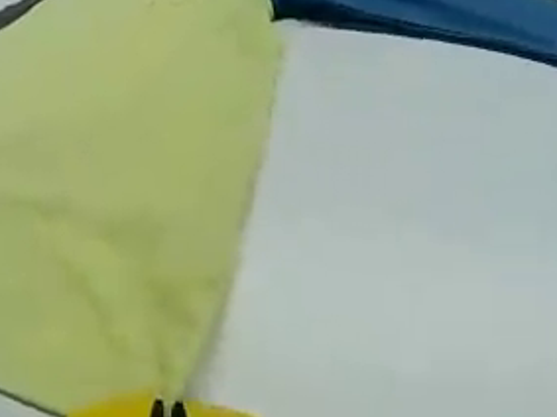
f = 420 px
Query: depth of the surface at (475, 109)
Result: approximately 7.1in
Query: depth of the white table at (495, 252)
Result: approximately 5.4in
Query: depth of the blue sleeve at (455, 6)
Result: approximately 9.2in
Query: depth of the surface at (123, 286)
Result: approximately 5.6in
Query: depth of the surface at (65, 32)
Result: approximately 11.4in
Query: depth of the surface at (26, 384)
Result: approximately 4.7in
